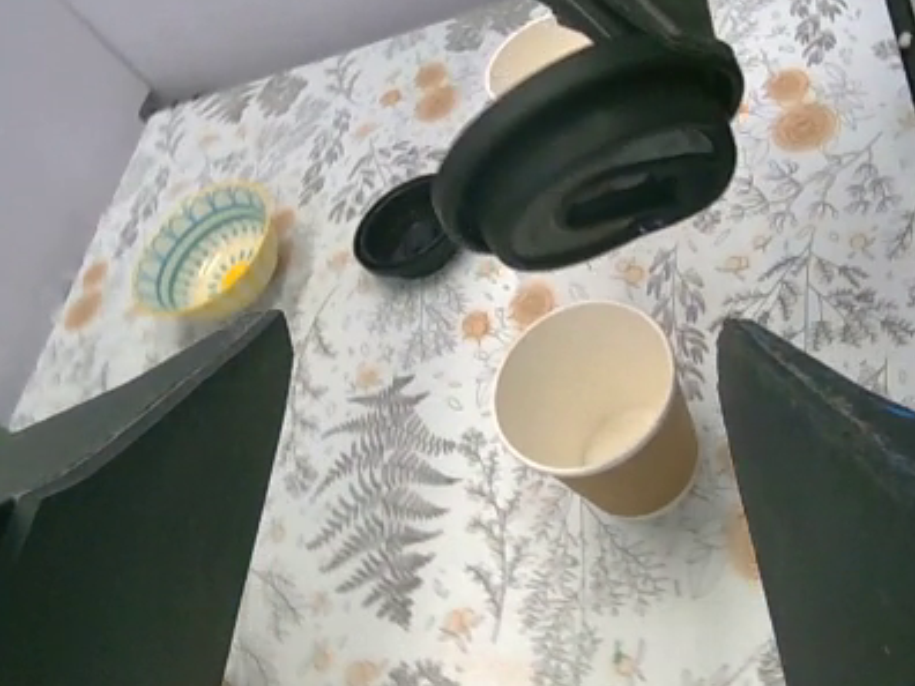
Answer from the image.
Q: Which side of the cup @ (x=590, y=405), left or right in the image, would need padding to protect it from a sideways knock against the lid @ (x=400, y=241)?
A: Left
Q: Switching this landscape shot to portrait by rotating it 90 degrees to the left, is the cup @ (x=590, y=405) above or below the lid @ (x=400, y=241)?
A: Above
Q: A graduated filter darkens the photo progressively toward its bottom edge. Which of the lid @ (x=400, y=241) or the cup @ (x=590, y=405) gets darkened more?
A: The cup
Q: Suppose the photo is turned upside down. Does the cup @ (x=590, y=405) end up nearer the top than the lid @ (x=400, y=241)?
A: Yes
